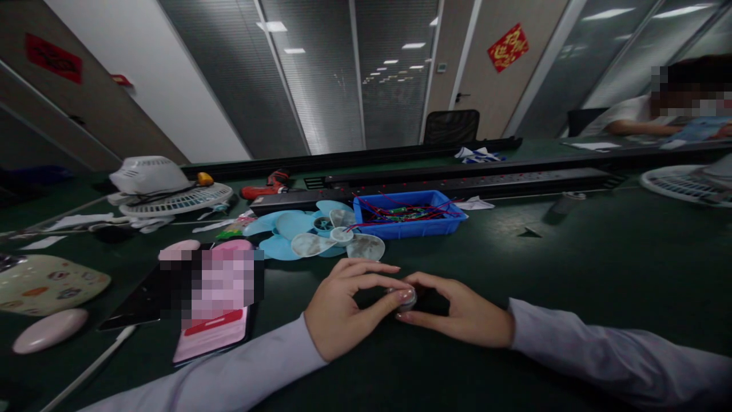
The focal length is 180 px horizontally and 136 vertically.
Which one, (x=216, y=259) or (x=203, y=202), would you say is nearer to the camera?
(x=216, y=259)

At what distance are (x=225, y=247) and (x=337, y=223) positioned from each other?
0.216 metres

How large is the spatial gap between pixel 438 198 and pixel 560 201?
0.283 meters

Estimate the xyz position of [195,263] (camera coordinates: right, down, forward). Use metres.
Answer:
(-0.254, 0.107, 0.265)

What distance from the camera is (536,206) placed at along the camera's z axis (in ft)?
1.435

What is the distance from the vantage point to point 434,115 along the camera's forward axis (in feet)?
5.093

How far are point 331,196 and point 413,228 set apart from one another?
0.217 m

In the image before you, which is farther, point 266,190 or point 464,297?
point 266,190

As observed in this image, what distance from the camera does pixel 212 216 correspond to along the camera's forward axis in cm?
46.3

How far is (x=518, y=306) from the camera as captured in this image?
19.6cm

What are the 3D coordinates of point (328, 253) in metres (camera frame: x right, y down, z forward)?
(-0.072, 0.110, 0.332)

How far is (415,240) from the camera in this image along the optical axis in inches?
13.86

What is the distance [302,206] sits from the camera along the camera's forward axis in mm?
423

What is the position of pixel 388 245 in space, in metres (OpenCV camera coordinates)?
(0.040, 0.092, 0.340)

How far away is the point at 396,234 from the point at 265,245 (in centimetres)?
23.8

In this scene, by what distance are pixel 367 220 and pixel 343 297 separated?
23.0 cm

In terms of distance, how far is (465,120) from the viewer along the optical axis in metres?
1.534

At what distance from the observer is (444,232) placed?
0.349 metres

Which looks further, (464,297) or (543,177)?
(543,177)

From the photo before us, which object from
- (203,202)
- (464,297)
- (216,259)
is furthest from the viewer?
(203,202)

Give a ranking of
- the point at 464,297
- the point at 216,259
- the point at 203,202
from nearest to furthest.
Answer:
the point at 464,297 → the point at 216,259 → the point at 203,202

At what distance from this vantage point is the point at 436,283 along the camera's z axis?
21.3cm

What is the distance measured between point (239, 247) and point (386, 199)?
0.317m
